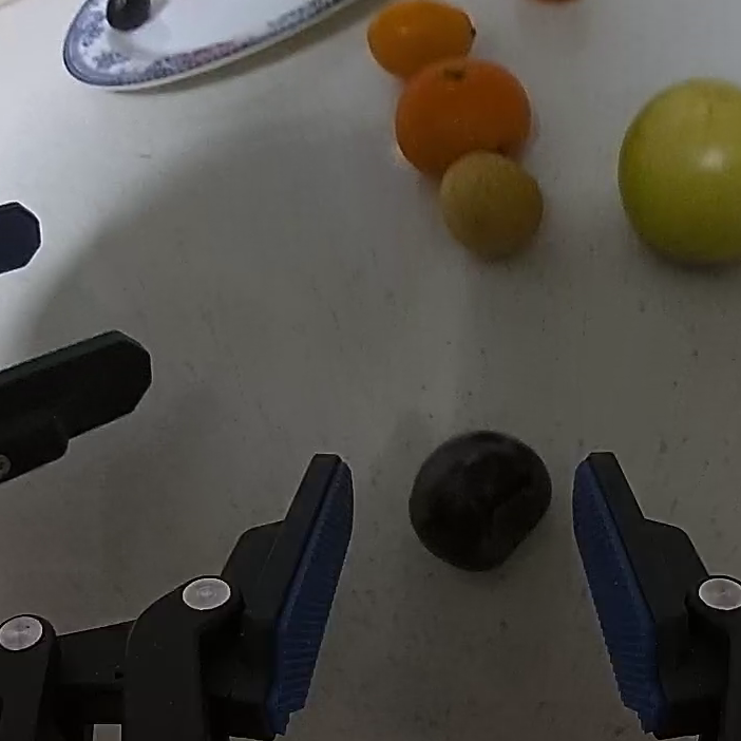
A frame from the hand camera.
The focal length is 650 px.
So how far away from us is the large fruit at (702, 162) in this picture?
A. 15cm B. 29cm
A.
Teleop here, how wide is the dark round fruit at (479, 491) so I can set the jaws? A rough figure will do.
3cm
please estimate depth for the dark round fruit at (479, 491)
A. 6cm B. 13cm C. 26cm
B.
